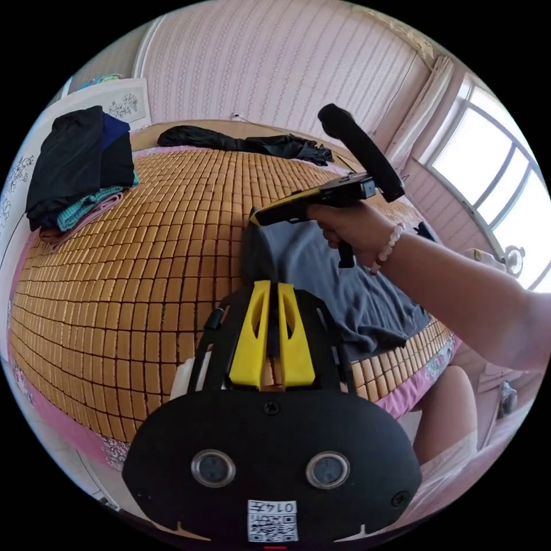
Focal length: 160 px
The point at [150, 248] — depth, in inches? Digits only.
9
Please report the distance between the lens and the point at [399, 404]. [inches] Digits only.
8
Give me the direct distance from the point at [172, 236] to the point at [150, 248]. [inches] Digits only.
2
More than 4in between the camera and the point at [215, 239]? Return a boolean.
true
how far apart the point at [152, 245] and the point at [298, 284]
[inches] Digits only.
10
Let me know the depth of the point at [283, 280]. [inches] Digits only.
10
